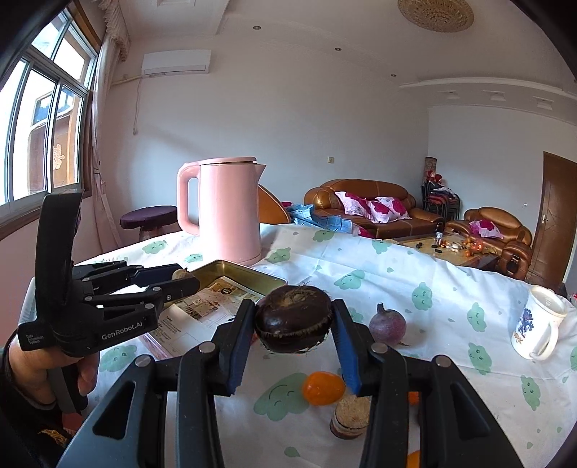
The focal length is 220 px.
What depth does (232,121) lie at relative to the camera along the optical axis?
7.268 ft

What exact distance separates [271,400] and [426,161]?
4991mm

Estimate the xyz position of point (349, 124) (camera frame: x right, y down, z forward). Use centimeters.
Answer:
(87.2, -184.0, 284.3)

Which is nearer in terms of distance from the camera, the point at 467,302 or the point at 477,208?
the point at 467,302

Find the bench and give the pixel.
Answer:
(149, 216)

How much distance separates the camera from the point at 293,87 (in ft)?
7.648

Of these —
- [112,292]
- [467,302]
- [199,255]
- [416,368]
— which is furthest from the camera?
[199,255]

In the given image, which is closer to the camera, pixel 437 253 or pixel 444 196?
pixel 437 253

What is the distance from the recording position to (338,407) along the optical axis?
148mm

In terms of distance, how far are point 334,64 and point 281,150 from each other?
5.535 ft

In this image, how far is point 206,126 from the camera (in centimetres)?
211.1

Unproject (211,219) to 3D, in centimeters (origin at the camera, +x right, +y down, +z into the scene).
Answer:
(-16.4, -5.8, 43.2)

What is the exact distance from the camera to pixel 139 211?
187.1 cm

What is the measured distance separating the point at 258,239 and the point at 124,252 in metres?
0.344

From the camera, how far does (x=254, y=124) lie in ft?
7.649

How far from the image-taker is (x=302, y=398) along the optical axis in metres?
0.185

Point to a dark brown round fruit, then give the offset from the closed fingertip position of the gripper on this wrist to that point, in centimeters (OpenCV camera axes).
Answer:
(294,319), offset (0.0, -0.3, -3.0)

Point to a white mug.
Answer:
[537, 328]

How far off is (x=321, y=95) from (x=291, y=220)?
7.357 feet

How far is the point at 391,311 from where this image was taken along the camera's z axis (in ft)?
0.840
